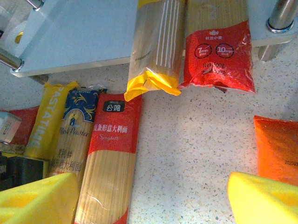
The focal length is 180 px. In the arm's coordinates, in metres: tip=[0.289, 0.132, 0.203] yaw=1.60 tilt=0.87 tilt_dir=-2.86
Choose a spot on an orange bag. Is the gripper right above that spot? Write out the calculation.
Orange bag: pixel (279, 149)
Going straight down, the gripper lands at: (189, 184)
Gap right in the picture ≈ 0.112 m
Gap up in the picture ≈ 0.036 m
Picture right, in the arm's axes = (cos(yaw), sin(yaw)) = (cos(1.60), sin(1.60)) = (-0.029, 1.000)
Picture up, in the arm's axes = (-sin(yaw), cos(yaw)) = (-1.000, -0.029)
Move = gap right · picture right + gap up · picture up = 0.112 · (-0.029, 1.000) + 0.036 · (-1.000, -0.029) = (-0.039, 0.111) m
New position = tip + move = (0.289, 0.132) + (-0.039, 0.111) = (0.250, 0.243) m
Length of the move = √((-0.039)² + 0.111²) = 0.118 m
Lined up (within 0.02 m)? 0.118 ≥ 0.02, so no
